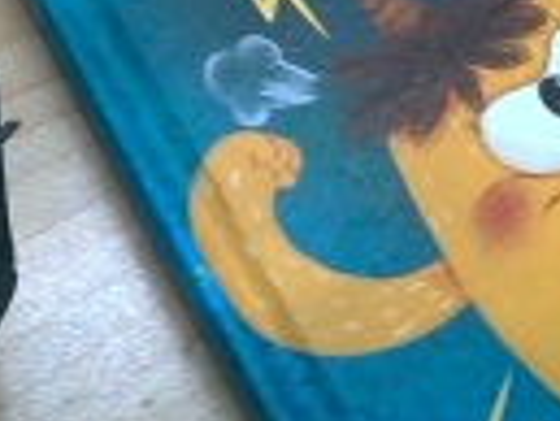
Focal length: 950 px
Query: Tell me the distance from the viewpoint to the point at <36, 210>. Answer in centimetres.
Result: About 13.0 centimetres
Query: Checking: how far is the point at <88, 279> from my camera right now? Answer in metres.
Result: About 0.127 metres
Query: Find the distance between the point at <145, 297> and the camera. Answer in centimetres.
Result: About 12.8 centimetres
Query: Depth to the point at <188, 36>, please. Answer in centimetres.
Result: About 14.1 centimetres
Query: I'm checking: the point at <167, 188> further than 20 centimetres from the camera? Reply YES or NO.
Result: NO
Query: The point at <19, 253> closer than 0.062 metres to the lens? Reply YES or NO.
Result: NO
